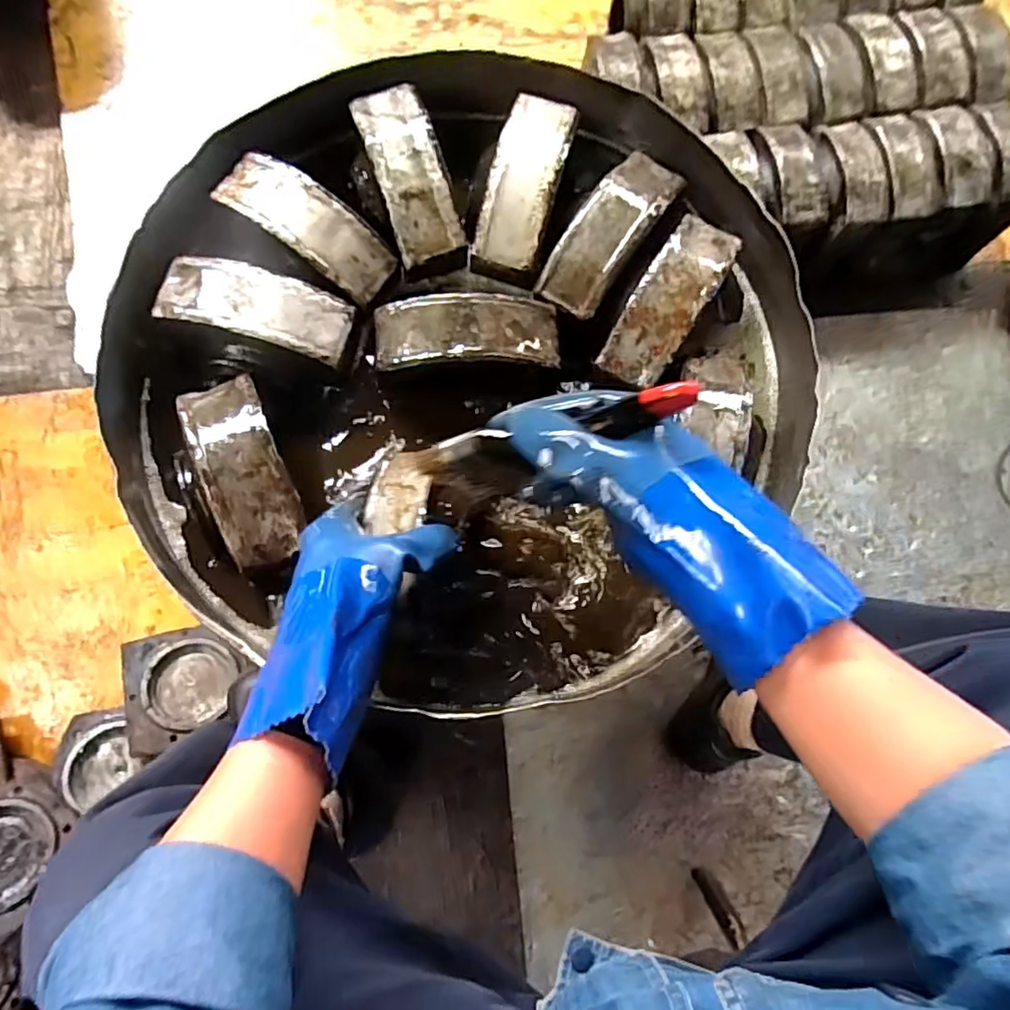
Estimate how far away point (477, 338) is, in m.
0.519
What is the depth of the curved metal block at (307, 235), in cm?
54.8
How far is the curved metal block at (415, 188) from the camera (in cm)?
55.6
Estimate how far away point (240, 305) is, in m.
0.510
